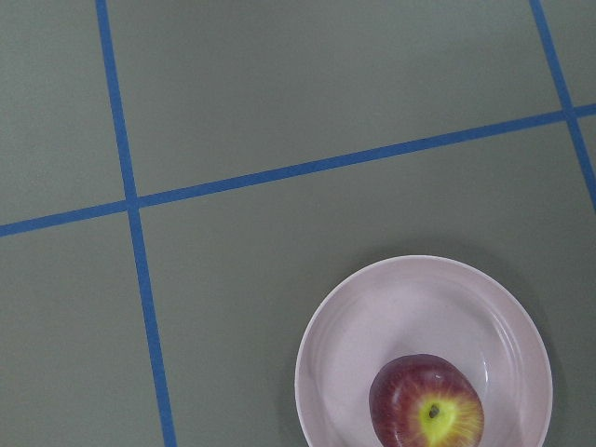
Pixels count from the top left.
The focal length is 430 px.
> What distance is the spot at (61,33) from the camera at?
406 mm.
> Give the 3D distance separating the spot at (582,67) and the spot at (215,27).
340 mm.
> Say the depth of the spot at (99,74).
400 mm.
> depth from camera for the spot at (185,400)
360 mm.
